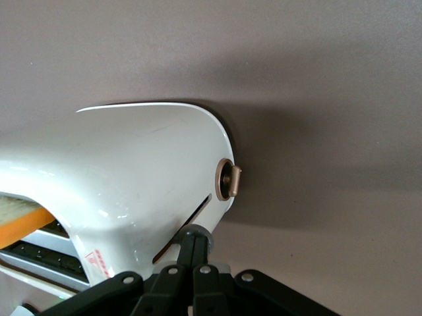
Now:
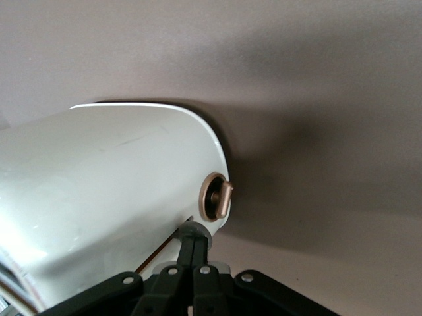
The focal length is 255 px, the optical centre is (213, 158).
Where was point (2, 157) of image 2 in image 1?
[59, 145]
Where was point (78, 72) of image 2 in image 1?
[85, 76]
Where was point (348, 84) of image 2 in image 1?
[333, 85]
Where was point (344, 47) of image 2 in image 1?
[330, 57]
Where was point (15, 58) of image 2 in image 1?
[13, 63]
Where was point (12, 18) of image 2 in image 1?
[15, 25]
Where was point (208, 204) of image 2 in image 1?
[222, 185]
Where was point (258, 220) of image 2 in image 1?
[258, 203]
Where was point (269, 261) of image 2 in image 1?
[267, 240]
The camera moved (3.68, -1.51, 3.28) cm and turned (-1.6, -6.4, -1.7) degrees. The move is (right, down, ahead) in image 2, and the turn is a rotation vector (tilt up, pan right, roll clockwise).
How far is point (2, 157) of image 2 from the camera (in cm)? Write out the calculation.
In image 1: (59, 145)
Lens distortion: small
With the camera's turn undone = (59, 145) rotated by (1.6, 6.4, 1.7) degrees = (96, 135)
Shift in x = 96 - 2 = 94 px
Pixels from centre = 96 - 213 = -117 px
Depth = (focal length * move right - pixels from centre * move ahead) / shift = (255 * 3.68 - (-117) * 3.28) / 94 = (938.4 - (-383.76)) / 94 = 1322.16 / 94 = 14.1 cm
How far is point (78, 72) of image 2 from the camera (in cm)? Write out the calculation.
In image 1: (85, 76)
Lens distortion: small
With the camera's turn undone = (85, 76) rotated by (1.6, 6.4, 1.7) degrees = (120, 69)
Shift in x = 120 - 78 = 42 px
Pixels from centre = 120 - 213 = -93 px
Depth = (focal length * move right - pixels from centre * move ahead) / shift = (255 * 3.68 - (-93) * 3.28) / 42 = (938.4 - (-305.04)) / 42 = 1243.44 / 42 = 29.6 cm
